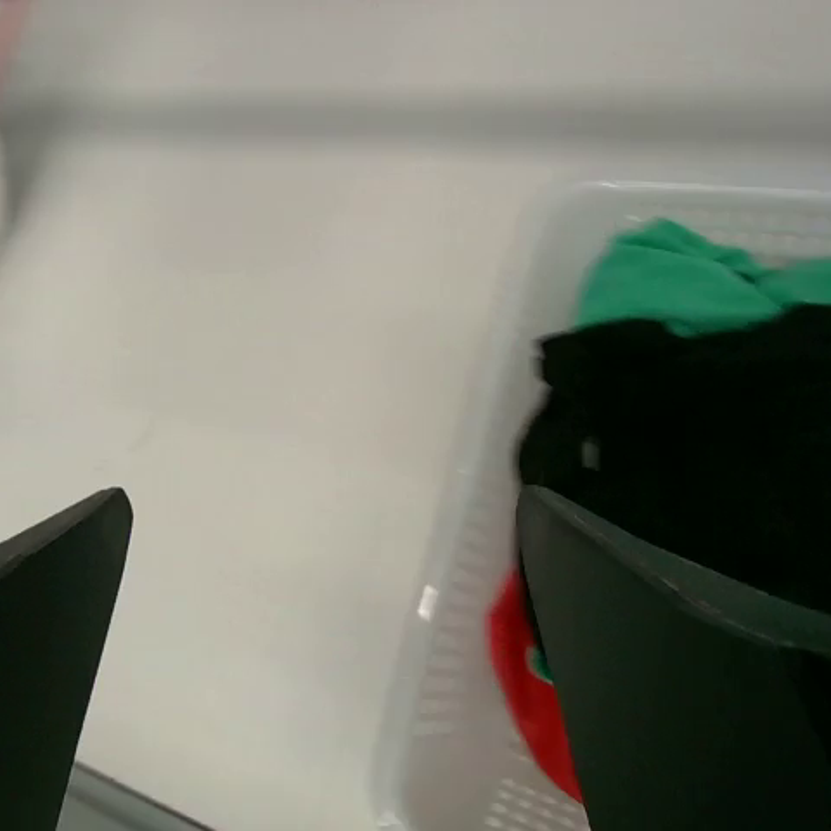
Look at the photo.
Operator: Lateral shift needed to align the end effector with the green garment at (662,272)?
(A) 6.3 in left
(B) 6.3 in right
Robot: B
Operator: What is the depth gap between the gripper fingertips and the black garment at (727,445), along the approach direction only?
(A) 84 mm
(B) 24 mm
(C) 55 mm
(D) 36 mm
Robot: A
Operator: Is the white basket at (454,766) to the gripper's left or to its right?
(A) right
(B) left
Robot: A
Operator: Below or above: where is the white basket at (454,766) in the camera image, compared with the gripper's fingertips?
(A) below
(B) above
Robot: A
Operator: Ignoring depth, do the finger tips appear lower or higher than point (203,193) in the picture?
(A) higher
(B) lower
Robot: B
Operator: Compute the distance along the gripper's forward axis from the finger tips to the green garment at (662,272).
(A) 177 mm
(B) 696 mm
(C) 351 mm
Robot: A
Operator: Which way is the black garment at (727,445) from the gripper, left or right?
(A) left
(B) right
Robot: B
